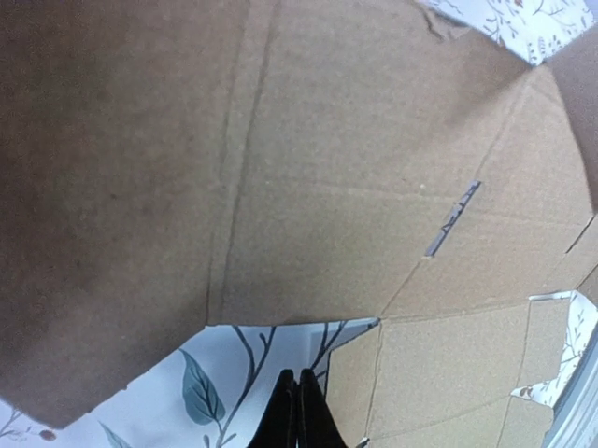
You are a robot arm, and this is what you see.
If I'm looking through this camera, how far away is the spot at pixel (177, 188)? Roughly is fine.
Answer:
6 centimeters.
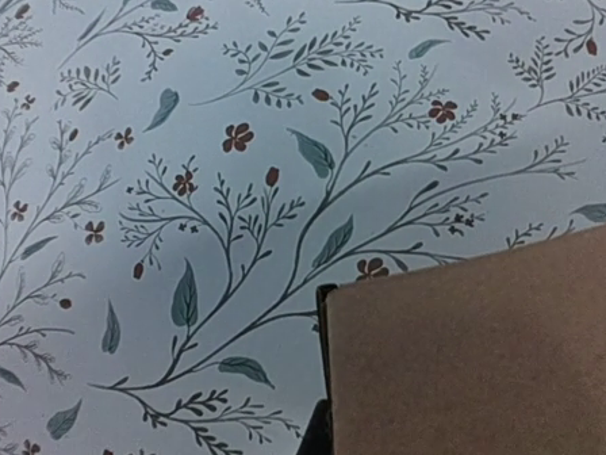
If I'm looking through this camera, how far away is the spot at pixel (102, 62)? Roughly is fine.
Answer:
26 centimeters.
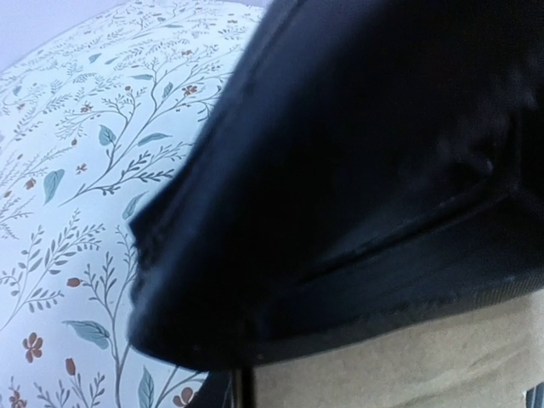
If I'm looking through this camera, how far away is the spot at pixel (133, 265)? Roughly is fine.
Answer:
15 centimeters.
